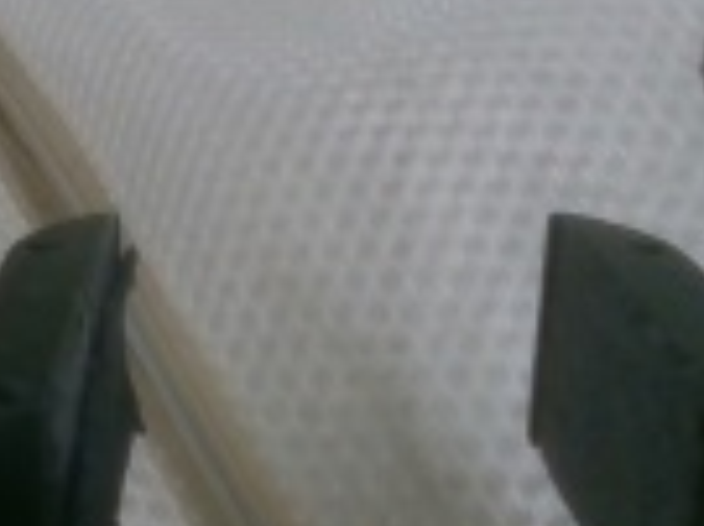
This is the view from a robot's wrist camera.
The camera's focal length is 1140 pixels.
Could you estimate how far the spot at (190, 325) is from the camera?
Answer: roughly 0.16 metres
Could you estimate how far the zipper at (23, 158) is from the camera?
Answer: roughly 0.18 metres
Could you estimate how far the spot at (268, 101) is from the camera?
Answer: roughly 0.18 metres
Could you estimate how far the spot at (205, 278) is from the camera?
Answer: roughly 0.17 metres
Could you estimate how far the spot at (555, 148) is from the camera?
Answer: roughly 0.17 metres
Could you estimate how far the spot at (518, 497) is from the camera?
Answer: roughly 0.15 metres
